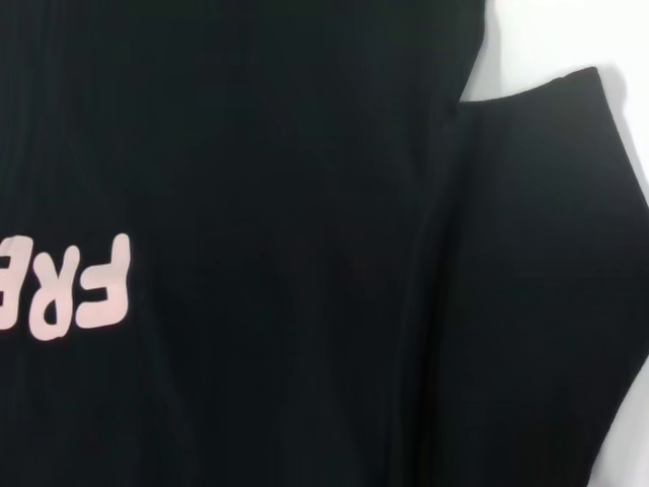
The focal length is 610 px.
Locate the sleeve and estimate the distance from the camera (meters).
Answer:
(548,254), 0.226 meters

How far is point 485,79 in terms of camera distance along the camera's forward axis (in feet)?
0.841

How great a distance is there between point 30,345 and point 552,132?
28.0cm

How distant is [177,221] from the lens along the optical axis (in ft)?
1.016

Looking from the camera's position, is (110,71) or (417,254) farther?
(110,71)

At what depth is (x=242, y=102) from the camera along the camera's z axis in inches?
12.22

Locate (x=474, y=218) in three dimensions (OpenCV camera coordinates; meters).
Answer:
(0.056, -0.010, 0.241)

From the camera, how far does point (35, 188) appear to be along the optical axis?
1.199 feet

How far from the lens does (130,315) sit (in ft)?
1.006

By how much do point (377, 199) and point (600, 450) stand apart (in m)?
0.125

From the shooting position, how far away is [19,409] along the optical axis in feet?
1.061

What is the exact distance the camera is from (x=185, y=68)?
0.335 m

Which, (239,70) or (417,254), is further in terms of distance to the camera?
(239,70)

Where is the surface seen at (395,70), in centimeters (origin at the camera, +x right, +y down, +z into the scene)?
(2.9, -7.8, 27.5)

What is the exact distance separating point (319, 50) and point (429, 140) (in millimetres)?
79

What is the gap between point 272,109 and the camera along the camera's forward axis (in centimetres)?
30.1

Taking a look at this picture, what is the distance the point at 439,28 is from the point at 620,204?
0.109 m

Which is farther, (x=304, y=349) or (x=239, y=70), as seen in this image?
(x=239, y=70)
